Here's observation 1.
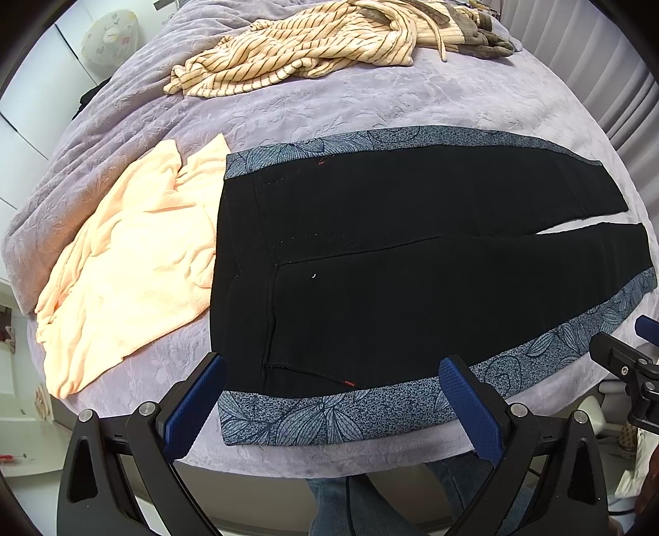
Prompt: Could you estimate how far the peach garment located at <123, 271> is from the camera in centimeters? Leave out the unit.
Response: 27

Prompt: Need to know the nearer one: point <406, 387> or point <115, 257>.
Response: point <406, 387>

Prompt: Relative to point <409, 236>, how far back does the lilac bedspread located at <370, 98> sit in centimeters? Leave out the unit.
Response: 6

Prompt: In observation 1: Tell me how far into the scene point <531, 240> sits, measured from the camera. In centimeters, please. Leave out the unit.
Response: 23

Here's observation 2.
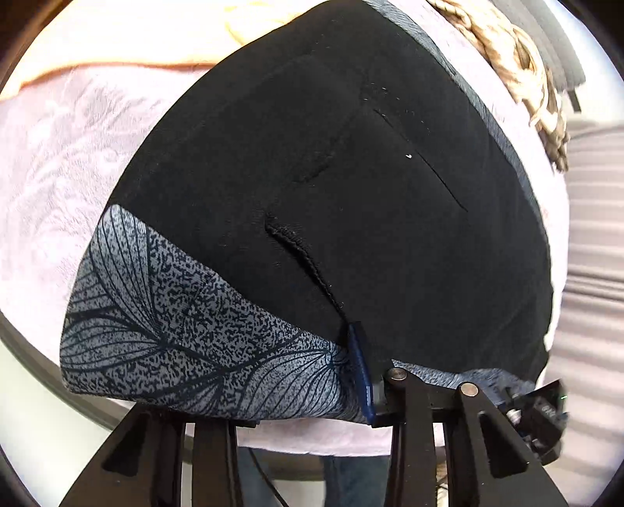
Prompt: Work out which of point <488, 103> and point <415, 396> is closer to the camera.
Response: point <415, 396>

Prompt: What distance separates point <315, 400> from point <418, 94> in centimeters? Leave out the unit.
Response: 22

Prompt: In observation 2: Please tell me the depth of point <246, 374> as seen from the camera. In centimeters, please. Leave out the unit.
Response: 7

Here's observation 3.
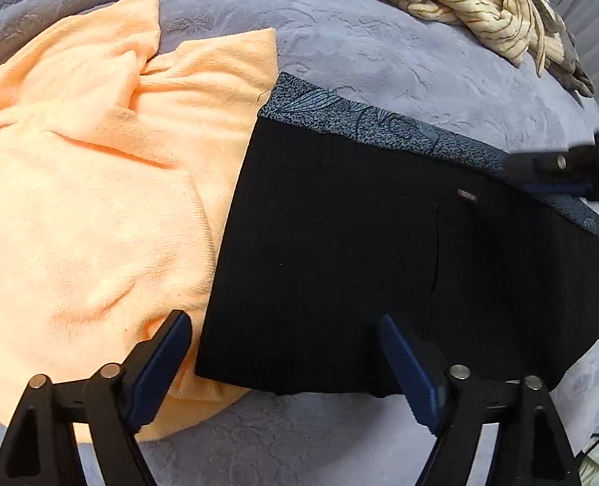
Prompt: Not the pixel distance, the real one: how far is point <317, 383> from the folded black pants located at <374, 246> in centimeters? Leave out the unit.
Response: 8

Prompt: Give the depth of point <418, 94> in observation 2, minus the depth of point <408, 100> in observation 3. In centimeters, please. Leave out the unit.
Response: -5

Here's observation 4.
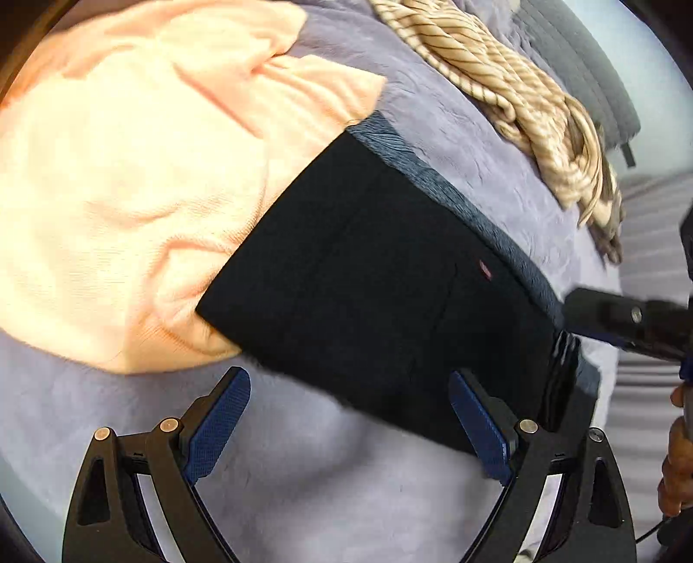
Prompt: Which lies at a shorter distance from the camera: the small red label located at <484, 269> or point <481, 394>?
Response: point <481, 394>

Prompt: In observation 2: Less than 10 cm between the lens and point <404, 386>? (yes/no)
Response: Yes.

